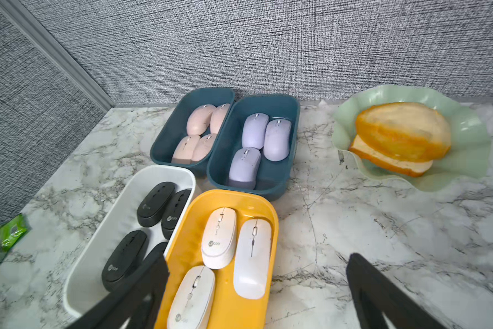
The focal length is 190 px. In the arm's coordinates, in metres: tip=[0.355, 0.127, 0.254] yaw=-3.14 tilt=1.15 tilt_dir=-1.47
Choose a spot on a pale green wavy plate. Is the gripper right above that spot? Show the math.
Pale green wavy plate: at (470, 160)
Spot straight below the gripper: (292, 303)
Gap right in the image ≈ 0.287 m
Gap up in the image ≈ 0.160 m
Image right, in the arm's axes = (cos(yaw), sin(yaw)) = (cos(-3.14), sin(-3.14)) = (-1.000, -0.002)
Image up, in the arm's axes = (-sin(yaw), cos(yaw)) = (0.002, -1.000)
Move = gap right · image right + gap up · image up = 0.287 · (-1.000, -0.002) + 0.160 · (0.002, -1.000) = (-0.287, -0.161) m
New position = tip + move = (0.355, 0.127) + (-0.287, -0.161) = (0.068, -0.034) m
Distance to move = √((-0.287)² + (-0.161)²) = 0.329 m
Lined up (within 0.02 m)? 0.329 ≥ 0.02, so no
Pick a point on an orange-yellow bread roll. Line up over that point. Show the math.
Orange-yellow bread roll: at (401, 129)
Spot straight below the gripper: (292, 303)
Gap right in the image ≈ 0.202 m
Gap up in the image ≈ 0.209 m
Image right, in the arm's axes = (cos(yaw), sin(yaw)) = (cos(-3.14), sin(-3.14)) = (-1.000, -0.002)
Image up, in the arm's axes = (-sin(yaw), cos(yaw)) = (0.002, -1.000)
Move = gap right · image right + gap up · image up = 0.202 · (-1.000, -0.002) + 0.209 · (0.002, -1.000) = (-0.202, -0.209) m
New position = tip + move = (0.355, 0.127) + (-0.202, -0.209) = (0.153, -0.082) m
Distance to move = √((-0.202)² + (-0.209)²) = 0.291 m
Lined up before the move (within 0.02 m)? 0.291 ≥ 0.02, so no
